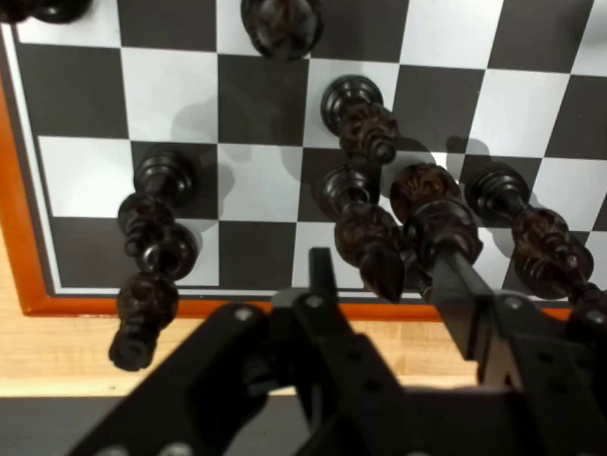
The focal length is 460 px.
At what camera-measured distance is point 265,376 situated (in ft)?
0.380

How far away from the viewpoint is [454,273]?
15.0 cm

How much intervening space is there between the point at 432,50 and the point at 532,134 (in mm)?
66

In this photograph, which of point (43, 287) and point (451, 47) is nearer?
point (451, 47)

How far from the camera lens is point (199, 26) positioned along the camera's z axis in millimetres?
192

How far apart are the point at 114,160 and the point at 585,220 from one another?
0.790ft

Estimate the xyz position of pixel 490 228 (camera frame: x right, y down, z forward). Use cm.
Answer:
(9.9, 0.0, 24.5)

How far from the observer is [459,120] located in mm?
218

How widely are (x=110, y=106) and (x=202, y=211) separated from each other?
63 mm

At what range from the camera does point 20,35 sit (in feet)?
0.620

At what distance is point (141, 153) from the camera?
8.47 inches

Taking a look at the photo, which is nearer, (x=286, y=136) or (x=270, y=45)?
(x=270, y=45)

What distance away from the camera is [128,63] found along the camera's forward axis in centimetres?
19.7

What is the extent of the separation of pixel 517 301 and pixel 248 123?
0.137m

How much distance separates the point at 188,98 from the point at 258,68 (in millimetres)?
34

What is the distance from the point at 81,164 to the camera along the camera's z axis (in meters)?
0.216

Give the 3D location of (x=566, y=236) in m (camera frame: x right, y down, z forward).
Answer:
(0.105, 0.003, 0.186)

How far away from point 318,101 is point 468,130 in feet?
0.240

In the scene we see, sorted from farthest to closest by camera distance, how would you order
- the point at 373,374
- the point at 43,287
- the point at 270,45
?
the point at 43,287
the point at 270,45
the point at 373,374

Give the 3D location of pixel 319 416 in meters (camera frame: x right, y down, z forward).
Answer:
(0.004, 0.042, 0.103)

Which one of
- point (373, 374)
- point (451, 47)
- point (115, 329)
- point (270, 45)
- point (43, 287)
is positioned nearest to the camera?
point (373, 374)

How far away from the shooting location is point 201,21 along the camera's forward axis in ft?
0.627

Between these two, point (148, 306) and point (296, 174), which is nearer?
point (148, 306)
